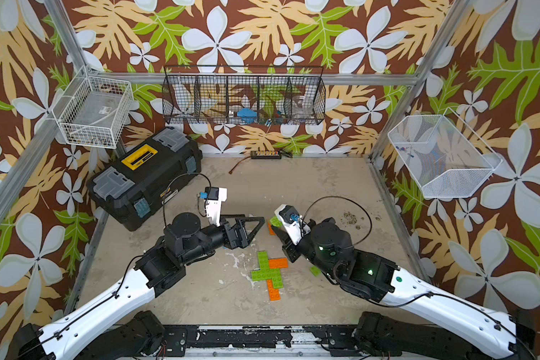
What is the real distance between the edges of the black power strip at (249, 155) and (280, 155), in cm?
14.2
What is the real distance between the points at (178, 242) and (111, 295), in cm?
14.7
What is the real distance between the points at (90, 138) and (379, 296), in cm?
85.2
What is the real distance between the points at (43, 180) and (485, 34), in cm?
128.7
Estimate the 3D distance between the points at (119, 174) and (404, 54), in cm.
107.4
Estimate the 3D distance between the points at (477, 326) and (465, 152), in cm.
54.3
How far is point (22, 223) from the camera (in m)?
0.669
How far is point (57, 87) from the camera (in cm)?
80.7
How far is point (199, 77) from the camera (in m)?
0.934
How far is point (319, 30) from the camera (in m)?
0.836
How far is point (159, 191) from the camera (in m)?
0.963
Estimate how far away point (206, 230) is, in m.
0.601
